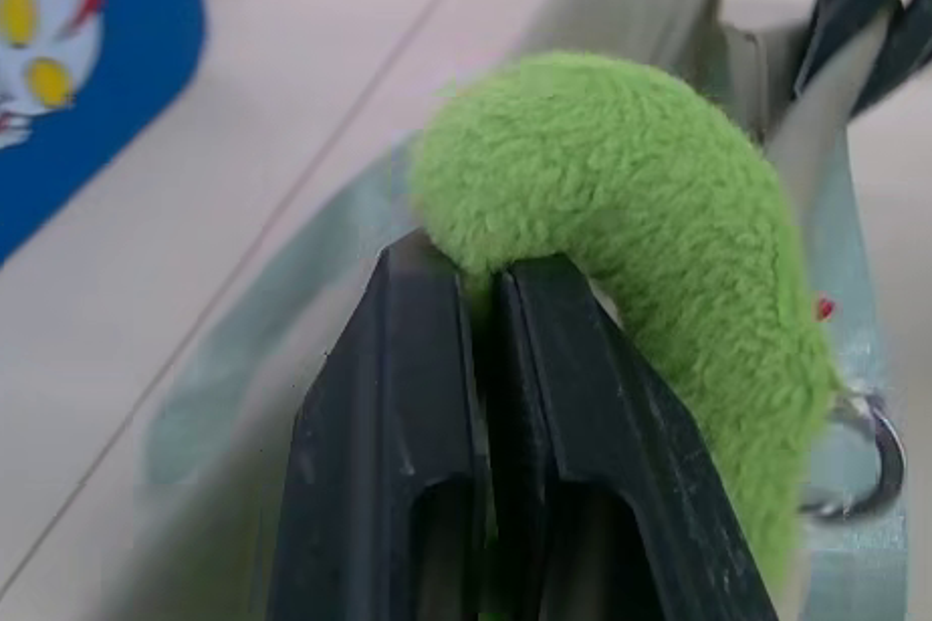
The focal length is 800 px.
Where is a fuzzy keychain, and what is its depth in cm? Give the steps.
Pixel: (654, 214)
Opposite edges: (469, 86), (826, 427)
Apparent size = √((826 − 469)² + (427 − 86)²) = 494 px
Real size ≈ 5.2 cm
Distance = focal length × real size ÷ apparent size = 800 × 5.2 ÷ 494 = 8.4 cm
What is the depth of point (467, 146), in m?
0.08
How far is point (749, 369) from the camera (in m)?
0.08
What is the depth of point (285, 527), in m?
0.06
